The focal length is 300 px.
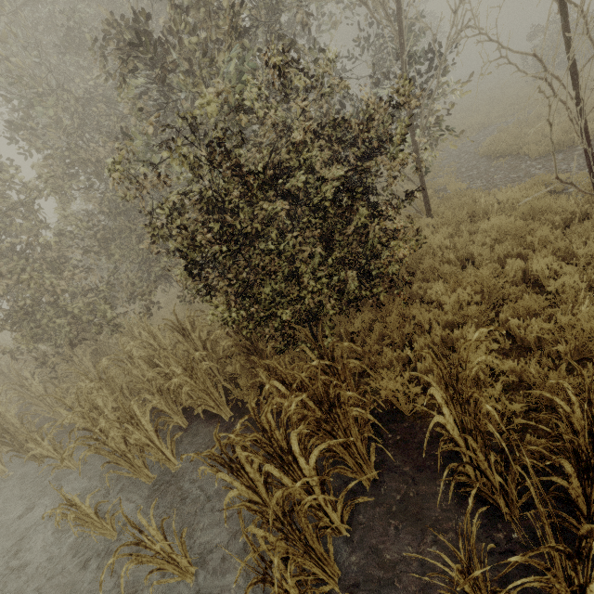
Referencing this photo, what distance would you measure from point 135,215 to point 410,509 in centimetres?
963

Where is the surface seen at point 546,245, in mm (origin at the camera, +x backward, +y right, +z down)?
(-5199, 4362, -902)

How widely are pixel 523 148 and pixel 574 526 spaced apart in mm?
12302

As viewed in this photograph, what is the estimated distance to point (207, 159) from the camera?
9.36ft

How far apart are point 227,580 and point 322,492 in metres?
1.74

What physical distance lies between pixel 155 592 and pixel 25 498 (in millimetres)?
4618

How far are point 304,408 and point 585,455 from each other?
246 cm

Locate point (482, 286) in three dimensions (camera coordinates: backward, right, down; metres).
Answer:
(-4.93, 3.07, -0.18)

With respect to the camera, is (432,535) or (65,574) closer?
(432,535)

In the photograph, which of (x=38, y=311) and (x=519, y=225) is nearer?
(x=519, y=225)

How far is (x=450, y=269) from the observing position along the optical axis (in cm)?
582

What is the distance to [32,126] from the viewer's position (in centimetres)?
733

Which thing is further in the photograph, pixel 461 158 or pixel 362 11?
pixel 362 11

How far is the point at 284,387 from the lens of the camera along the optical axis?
340 cm

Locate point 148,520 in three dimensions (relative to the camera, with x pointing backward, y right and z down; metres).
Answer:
(-4.37, -2.18, 3.28)

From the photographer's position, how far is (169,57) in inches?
199

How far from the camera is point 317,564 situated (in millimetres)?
2617

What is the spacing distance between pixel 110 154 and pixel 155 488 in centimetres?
776

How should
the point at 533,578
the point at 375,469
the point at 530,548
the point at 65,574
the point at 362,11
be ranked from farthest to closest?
the point at 362,11
the point at 65,574
the point at 375,469
the point at 530,548
the point at 533,578

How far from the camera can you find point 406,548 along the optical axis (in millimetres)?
2865

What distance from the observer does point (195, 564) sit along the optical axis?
3574 millimetres

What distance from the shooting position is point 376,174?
5000 mm

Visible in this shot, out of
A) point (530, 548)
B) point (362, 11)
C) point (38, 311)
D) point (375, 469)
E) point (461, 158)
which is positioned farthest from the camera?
point (362, 11)
